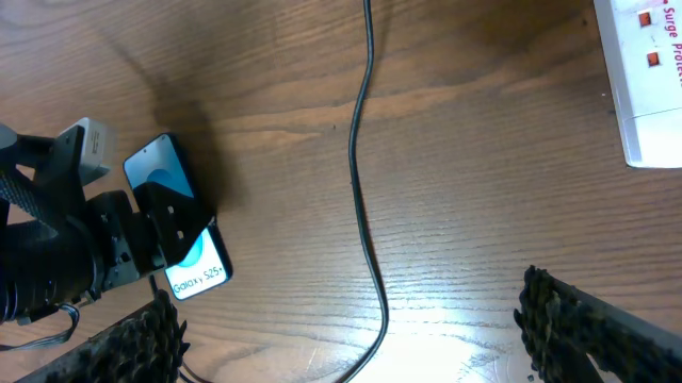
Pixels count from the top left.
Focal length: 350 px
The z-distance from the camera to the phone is 34.1 cm.
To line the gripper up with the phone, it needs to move 18.0 cm to the left.
